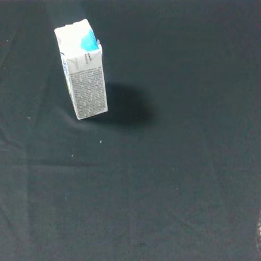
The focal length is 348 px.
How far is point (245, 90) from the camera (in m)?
0.496
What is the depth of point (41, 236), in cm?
37.9
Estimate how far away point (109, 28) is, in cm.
60.4
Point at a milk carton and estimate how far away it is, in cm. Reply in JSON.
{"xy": [83, 72], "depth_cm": 41.1}
